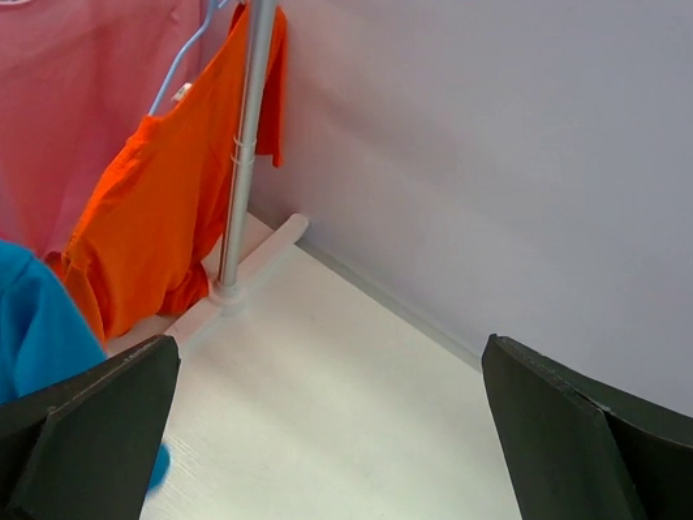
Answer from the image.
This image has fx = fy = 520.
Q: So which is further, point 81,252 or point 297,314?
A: point 297,314
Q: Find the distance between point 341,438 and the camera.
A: 63.6cm
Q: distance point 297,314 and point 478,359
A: 28.3cm
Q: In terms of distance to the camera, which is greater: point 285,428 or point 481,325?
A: point 481,325
